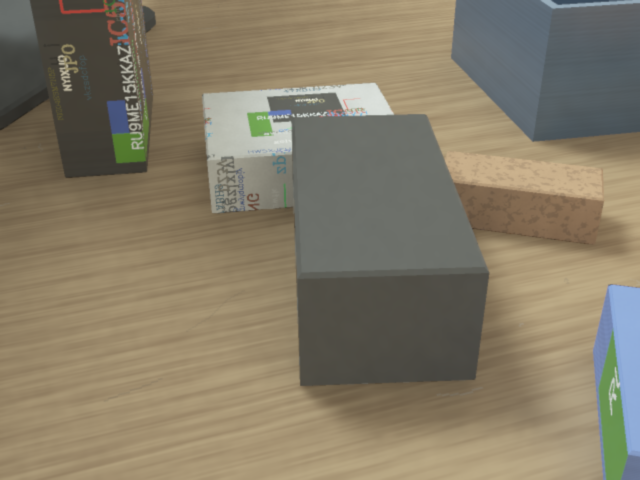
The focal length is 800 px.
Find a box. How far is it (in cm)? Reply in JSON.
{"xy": [529, 196], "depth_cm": 31.3}
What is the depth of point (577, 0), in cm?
49.2
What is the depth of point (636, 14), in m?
0.37
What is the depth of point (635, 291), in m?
0.24
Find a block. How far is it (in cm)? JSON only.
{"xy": [382, 255], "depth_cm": 23.3}
